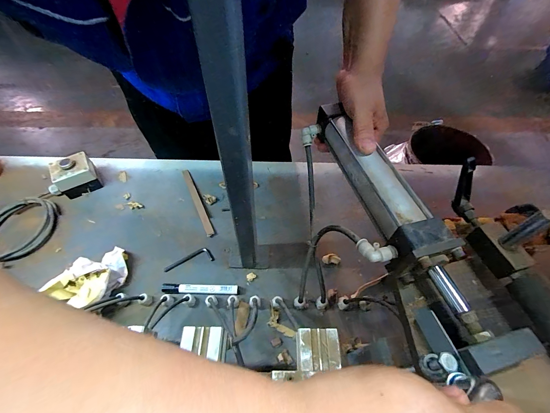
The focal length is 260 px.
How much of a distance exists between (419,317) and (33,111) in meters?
2.294

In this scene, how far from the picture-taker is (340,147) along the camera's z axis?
13.95 inches

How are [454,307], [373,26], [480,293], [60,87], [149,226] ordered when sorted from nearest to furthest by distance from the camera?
[454,307] → [480,293] → [373,26] → [149,226] → [60,87]

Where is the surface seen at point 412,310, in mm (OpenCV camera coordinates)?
(139, 105, 265)

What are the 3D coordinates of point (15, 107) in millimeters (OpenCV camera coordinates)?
(-1633, -623, 1652)

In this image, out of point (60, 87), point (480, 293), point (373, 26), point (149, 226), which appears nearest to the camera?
point (480, 293)

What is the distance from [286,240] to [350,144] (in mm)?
286

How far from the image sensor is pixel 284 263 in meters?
0.533

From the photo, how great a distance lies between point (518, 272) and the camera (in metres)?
0.252

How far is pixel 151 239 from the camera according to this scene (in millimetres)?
547

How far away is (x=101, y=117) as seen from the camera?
1528mm

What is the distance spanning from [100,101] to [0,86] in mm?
783

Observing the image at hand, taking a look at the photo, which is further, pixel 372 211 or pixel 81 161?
pixel 81 161

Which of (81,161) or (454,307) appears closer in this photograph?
(454,307)

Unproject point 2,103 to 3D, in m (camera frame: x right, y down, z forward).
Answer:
(-1.704, -0.647, 1.644)

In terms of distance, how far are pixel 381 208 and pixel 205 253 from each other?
0.365 metres

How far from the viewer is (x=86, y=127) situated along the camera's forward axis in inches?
58.05

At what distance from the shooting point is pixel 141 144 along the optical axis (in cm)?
156.5

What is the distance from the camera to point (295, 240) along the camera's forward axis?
57.8 centimetres

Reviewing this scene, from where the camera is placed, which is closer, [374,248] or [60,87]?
[374,248]

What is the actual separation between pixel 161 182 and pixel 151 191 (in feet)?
0.105

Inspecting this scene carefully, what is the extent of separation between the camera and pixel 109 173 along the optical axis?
66.6 cm

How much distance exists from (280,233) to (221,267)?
0.147 meters
